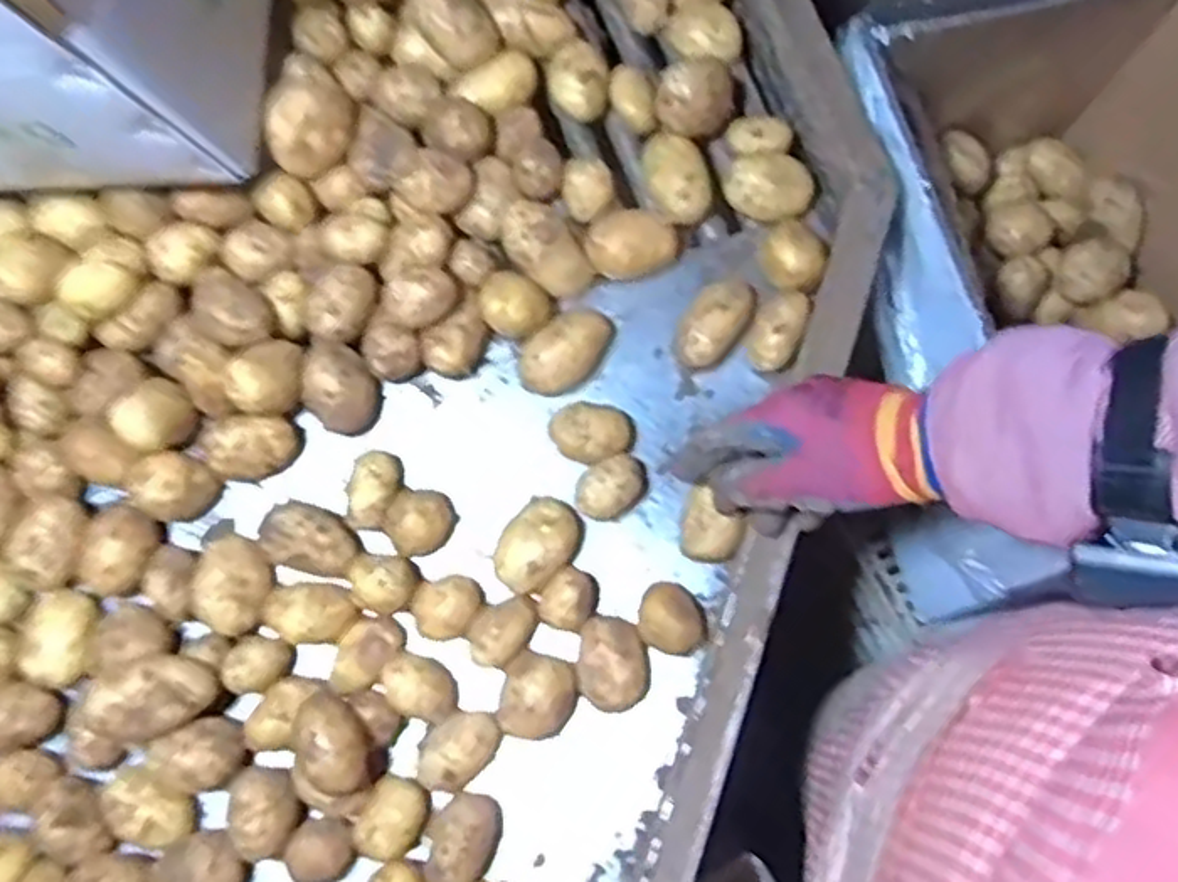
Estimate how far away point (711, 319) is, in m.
0.63
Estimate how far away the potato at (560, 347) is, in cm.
64.7
